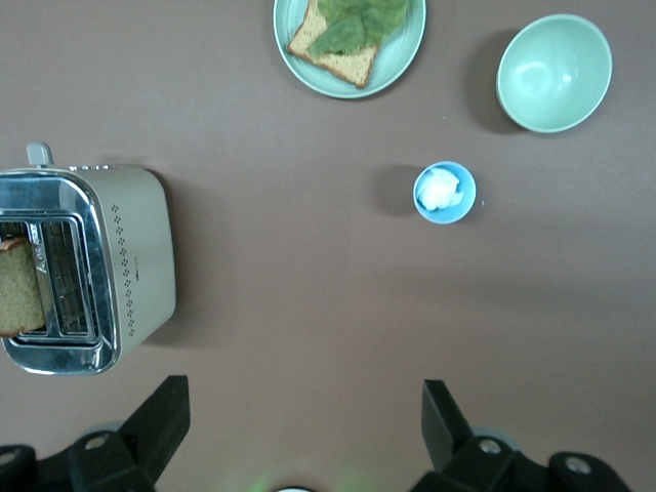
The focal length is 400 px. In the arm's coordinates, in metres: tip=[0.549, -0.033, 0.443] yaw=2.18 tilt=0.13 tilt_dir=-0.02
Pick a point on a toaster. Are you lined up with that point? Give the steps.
Toaster: pixel (94, 222)
Spot straight below the gripper: (346, 235)
Offset right in the image ≈ -0.279 m
Offset up in the image ≈ 0.044 m
Image right, in the arm's axes = (cos(yaw), sin(yaw)) = (cos(2.18), sin(2.18)) = (-0.572, 0.820)
Image up, in the arm's axes = (-sin(yaw), cos(yaw)) = (-0.820, -0.572)
Move = offset right × image right + offset up × image up = -0.279 × (-0.572, 0.820) + 0.044 × (-0.820, -0.572) = (0.124, -0.254) m
Target = tip + move = (0.549, -0.033) + (0.124, -0.254) = (0.673, -0.287) m
Distance to move = √(0.124² + (-0.254)²) = 0.283 m
Lined up (within 0.02 m)? 0.283 ≥ 0.02, so no
